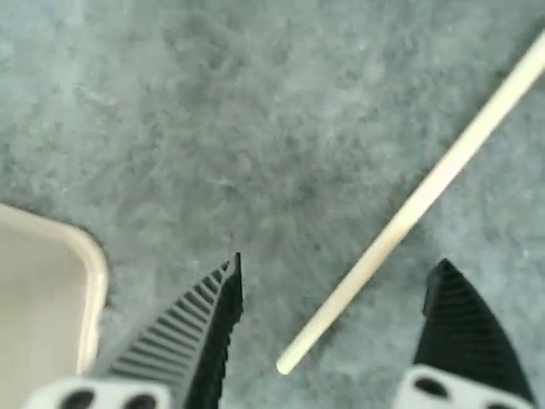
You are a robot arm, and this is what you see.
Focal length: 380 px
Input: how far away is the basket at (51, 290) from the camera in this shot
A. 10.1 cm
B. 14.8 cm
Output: B. 14.8 cm
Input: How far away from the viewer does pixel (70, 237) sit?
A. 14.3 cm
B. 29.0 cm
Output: A. 14.3 cm
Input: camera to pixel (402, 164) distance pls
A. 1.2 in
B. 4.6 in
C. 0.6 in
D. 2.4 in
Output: B. 4.6 in
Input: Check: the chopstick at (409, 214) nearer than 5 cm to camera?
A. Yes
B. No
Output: B. No
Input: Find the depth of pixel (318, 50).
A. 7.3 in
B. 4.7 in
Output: B. 4.7 in
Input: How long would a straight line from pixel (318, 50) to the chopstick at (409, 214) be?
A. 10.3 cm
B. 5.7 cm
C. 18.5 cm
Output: B. 5.7 cm
